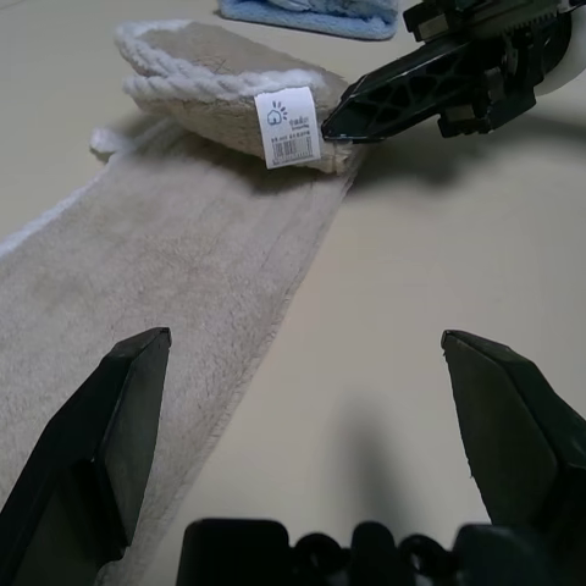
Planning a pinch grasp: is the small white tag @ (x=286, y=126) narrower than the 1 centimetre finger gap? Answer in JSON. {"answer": false}
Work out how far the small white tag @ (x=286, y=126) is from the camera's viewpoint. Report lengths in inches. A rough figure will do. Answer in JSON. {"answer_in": 9}
